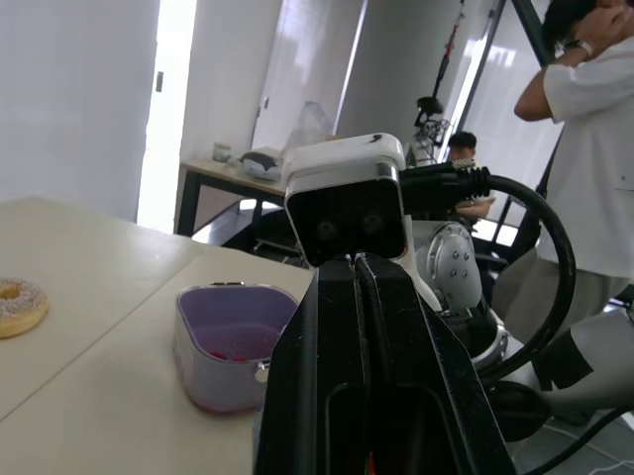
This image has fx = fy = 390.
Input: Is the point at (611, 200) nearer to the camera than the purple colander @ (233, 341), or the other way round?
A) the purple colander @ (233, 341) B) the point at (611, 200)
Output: A) the purple colander @ (233, 341)
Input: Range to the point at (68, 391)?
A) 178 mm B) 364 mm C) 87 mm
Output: B) 364 mm
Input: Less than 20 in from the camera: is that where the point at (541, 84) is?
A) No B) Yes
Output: A) No
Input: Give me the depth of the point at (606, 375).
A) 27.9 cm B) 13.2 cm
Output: A) 27.9 cm
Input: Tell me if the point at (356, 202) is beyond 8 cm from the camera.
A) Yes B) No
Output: A) Yes
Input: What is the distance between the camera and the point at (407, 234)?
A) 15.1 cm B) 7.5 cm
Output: A) 15.1 cm
